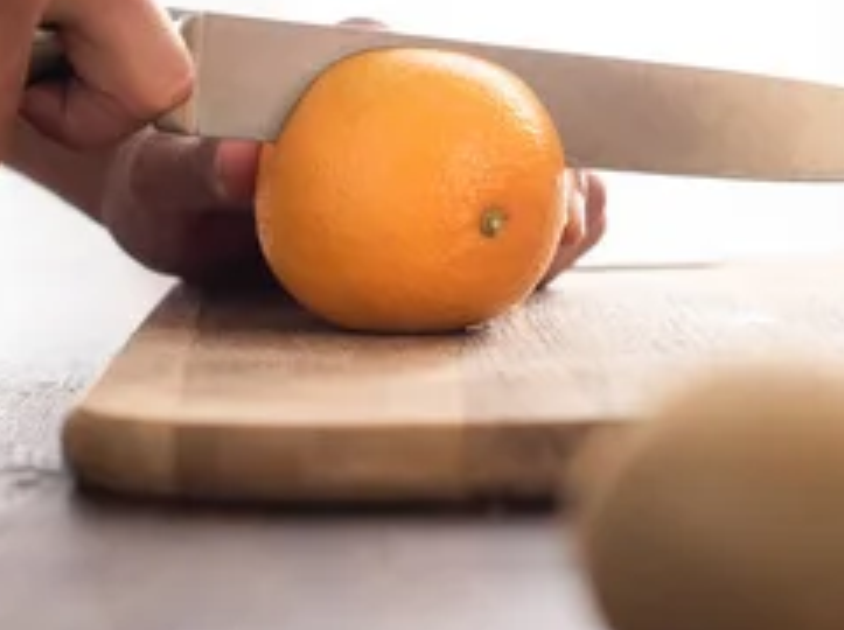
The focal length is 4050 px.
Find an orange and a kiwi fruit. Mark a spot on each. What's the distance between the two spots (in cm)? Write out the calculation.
Orange: pixel (411, 194), depth ≈ 91.5 cm
Kiwi fruit: pixel (807, 540), depth ≈ 58.8 cm
Offset in the image plane ≈ 9.1 cm
Depth offset = 91.5 − 58.8 = 32.7 cm
Total distance = √(offset in the image plane² + depth offset²) = √(9.1² + 32.7²) = 33.9 cm
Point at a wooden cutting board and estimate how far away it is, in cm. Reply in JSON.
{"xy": [558, 376], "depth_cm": 85.1}
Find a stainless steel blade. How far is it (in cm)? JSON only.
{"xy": [600, 103], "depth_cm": 100.0}
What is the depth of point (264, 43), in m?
0.95
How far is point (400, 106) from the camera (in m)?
0.92
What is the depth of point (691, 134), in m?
1.00
